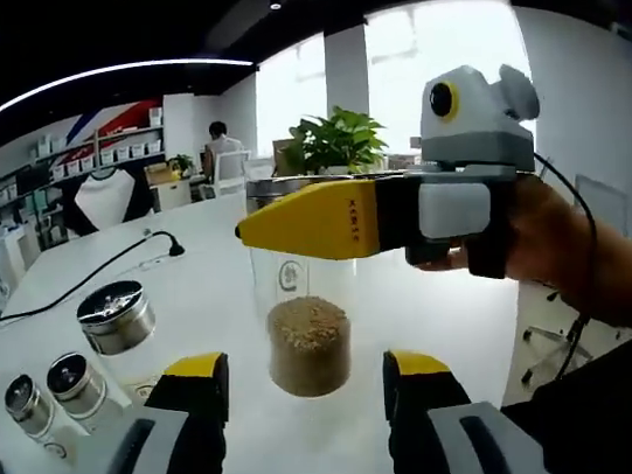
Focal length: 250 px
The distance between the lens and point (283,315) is 12cm.
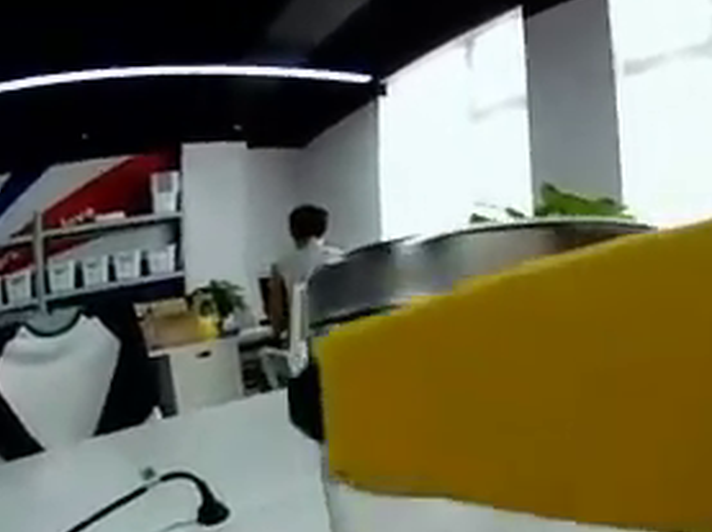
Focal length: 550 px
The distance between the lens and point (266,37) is 375cm.
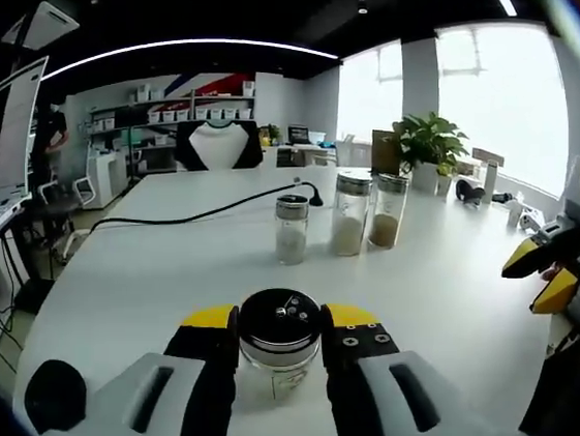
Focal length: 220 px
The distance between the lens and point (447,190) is 79cm.
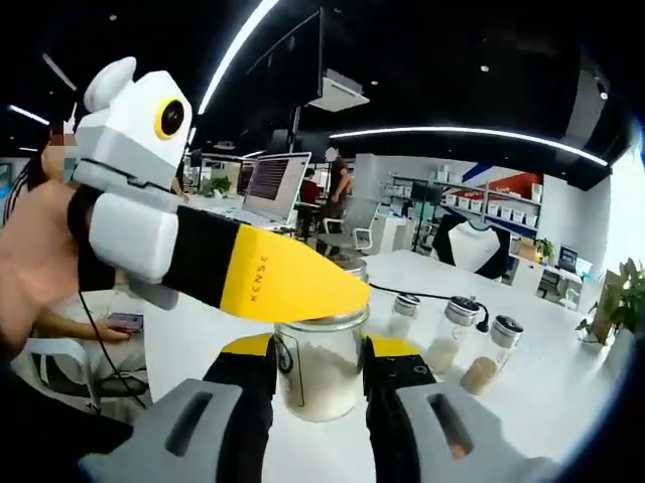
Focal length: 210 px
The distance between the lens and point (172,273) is 5cm.
